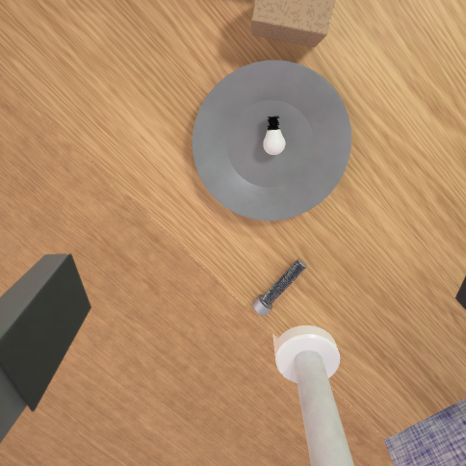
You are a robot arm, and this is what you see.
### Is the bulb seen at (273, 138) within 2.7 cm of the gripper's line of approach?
nope

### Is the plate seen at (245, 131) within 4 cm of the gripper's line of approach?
yep

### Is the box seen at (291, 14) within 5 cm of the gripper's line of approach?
nope

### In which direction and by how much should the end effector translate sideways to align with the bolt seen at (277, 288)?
Looks like 4.6 cm to the right.

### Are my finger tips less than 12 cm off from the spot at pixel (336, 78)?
nope

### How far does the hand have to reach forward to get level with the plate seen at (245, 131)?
26.3 cm or so.

